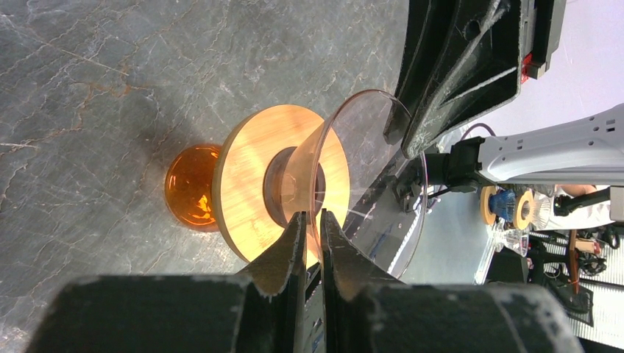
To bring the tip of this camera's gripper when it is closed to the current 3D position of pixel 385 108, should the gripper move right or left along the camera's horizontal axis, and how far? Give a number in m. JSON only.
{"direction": "right", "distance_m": 0.044}

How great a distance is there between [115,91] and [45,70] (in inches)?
1.81

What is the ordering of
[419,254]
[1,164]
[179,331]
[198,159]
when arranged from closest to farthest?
1. [179,331]
2. [1,164]
3. [198,159]
4. [419,254]

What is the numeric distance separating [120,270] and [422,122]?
271 millimetres

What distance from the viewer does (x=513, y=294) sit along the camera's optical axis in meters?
0.033

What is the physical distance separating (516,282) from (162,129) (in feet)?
11.806

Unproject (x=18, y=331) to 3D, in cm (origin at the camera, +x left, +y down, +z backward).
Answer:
(21.4, 11.1, -22.6)

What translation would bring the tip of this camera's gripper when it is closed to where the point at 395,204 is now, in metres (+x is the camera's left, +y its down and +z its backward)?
(-0.053, 0.000, -0.060)

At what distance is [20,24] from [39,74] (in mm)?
34

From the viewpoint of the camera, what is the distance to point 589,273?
9.895ft

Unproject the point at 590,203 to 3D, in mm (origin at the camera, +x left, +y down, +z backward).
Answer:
(-1058, 101, -1217)

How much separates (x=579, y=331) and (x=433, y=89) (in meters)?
4.695

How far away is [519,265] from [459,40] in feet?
11.319

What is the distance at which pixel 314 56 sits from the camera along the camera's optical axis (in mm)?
439

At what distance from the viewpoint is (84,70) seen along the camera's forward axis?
0.252 metres

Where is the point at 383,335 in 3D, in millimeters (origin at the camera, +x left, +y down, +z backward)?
(-7, 16, -33)

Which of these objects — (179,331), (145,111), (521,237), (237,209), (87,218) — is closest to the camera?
(179,331)

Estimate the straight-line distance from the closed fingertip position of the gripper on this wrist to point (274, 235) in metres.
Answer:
0.072

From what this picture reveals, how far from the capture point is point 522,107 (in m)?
0.752

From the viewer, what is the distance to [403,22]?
617mm

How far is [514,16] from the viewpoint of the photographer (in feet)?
0.524

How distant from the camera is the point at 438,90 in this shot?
0.591 ft

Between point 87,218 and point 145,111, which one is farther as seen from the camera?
point 145,111

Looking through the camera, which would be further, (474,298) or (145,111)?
(145,111)

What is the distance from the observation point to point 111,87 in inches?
10.46

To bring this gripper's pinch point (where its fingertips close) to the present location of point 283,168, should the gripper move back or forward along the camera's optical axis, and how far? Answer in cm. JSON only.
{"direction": "forward", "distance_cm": 6.0}

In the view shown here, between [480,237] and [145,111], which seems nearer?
[145,111]
